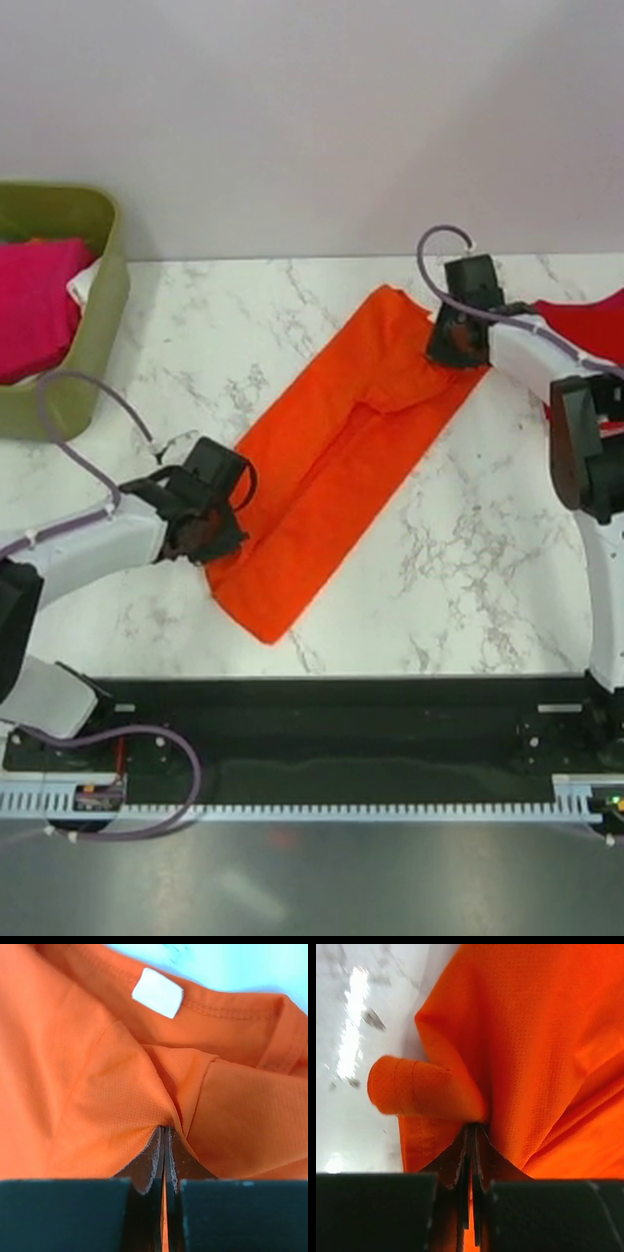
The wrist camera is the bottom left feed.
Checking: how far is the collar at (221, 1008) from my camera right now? 126mm
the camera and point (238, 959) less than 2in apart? no
